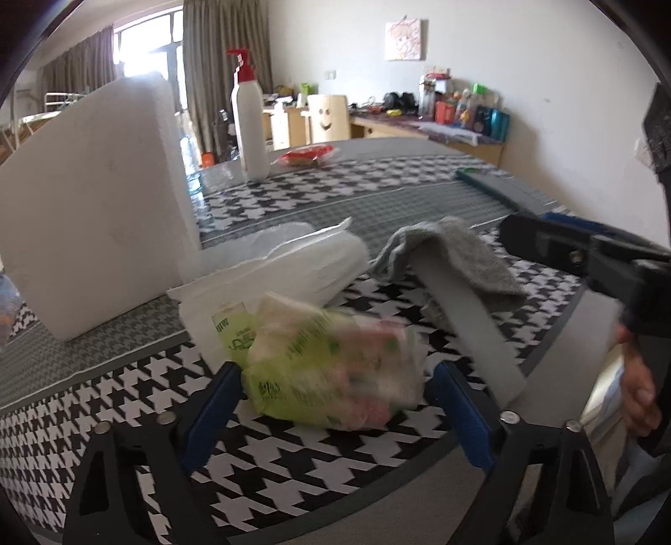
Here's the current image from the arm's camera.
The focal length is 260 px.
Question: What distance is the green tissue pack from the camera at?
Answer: 0.101 m or so.

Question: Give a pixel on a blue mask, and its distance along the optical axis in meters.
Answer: The camera can't see the blue mask from here.

